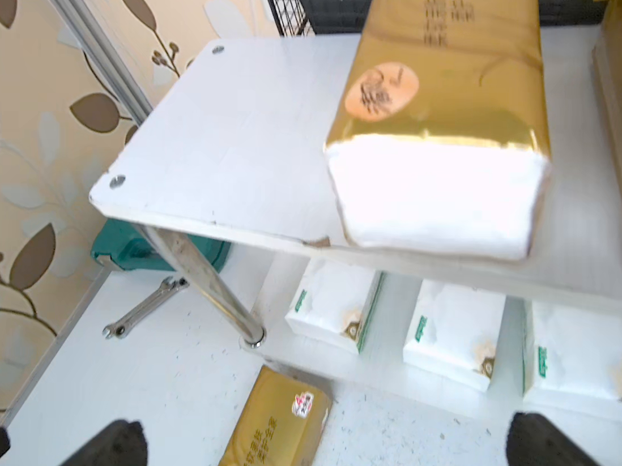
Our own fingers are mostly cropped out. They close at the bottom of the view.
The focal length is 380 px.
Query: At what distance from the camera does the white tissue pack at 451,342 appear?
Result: 38.3 cm
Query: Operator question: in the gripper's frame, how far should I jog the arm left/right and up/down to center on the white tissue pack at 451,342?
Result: 13.2 cm to the right, 18.1 cm down
